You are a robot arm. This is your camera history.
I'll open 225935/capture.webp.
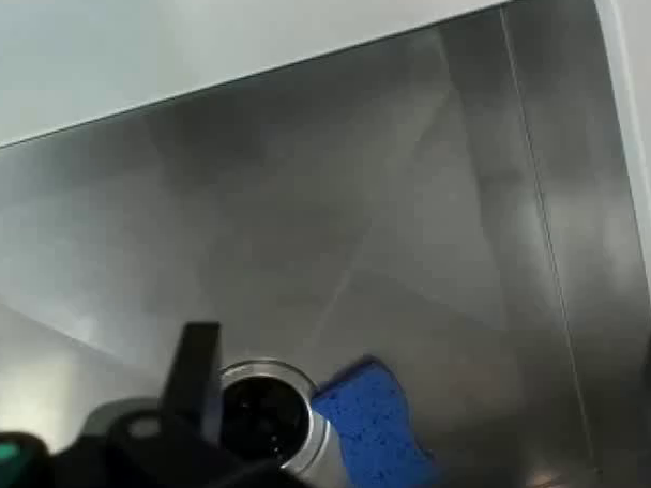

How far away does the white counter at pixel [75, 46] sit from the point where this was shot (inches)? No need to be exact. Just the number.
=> 17
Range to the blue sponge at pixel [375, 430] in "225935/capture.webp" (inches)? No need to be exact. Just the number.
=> 26
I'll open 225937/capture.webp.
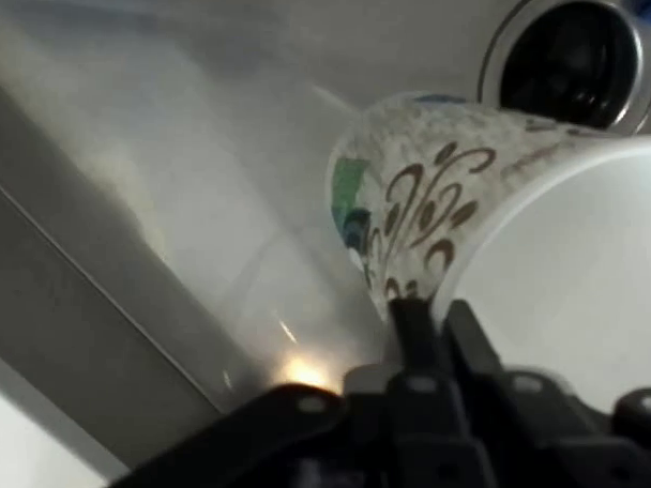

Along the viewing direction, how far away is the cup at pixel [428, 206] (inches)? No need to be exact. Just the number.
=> 7
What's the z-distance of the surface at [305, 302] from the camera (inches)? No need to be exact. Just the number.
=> 18
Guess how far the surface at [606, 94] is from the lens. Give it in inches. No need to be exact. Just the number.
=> 19
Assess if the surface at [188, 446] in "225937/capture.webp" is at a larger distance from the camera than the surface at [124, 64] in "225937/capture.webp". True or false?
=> false
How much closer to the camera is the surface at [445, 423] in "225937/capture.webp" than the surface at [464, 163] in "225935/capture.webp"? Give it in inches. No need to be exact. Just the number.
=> 21
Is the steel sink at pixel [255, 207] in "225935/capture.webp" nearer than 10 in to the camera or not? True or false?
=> false
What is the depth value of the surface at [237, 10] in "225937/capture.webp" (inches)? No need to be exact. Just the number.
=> 15
